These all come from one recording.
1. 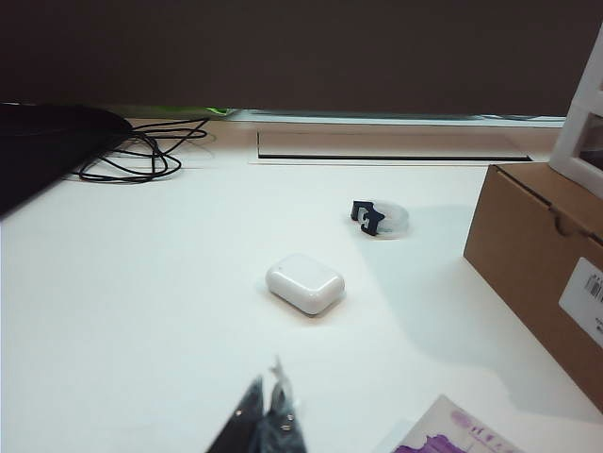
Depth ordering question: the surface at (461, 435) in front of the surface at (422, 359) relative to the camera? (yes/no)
yes
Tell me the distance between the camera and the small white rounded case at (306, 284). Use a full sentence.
In this image, the depth of the small white rounded case at (306, 284) is roughly 309 millimetres.
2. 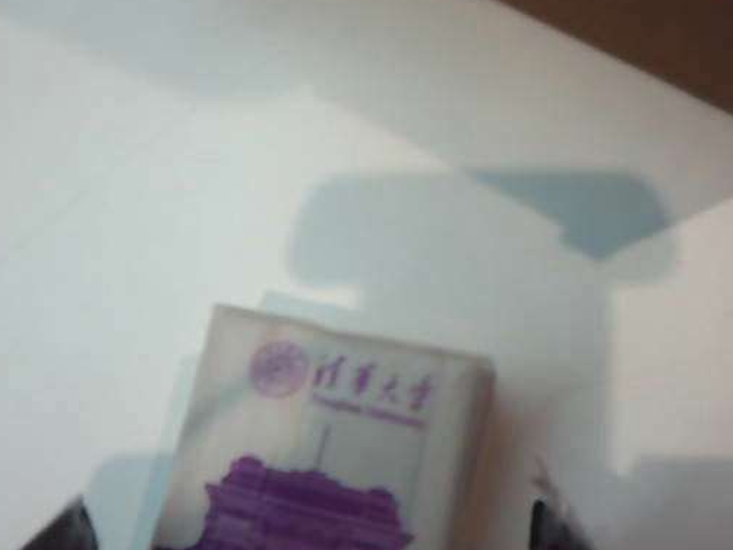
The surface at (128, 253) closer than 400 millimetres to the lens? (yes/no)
yes
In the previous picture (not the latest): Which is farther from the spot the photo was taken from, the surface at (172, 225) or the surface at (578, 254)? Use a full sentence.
Of the surface at (172, 225) and the surface at (578, 254), the camera is farther from the surface at (172, 225).
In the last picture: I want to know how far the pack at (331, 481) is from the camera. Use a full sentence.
Measured from the camera, the pack at (331, 481) is 109 millimetres away.
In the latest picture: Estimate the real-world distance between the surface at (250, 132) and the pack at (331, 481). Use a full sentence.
The distance of the surface at (250, 132) from the pack at (331, 481) is about 88 millimetres.
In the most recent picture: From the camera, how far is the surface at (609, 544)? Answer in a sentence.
The distance between the camera and the surface at (609, 544) comes out to 133 millimetres.
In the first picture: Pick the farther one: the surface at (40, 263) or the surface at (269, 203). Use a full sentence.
When the surface at (40, 263) and the surface at (269, 203) are compared by camera distance, the farther is the surface at (269, 203).
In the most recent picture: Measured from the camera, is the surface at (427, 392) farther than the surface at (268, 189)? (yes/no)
no
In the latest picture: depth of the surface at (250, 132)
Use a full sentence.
The camera sees the surface at (250, 132) at a depth of 160 millimetres.
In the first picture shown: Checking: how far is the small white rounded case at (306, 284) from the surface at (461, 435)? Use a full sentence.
A straight line from the small white rounded case at (306, 284) to the surface at (461, 435) would be 139 millimetres long.
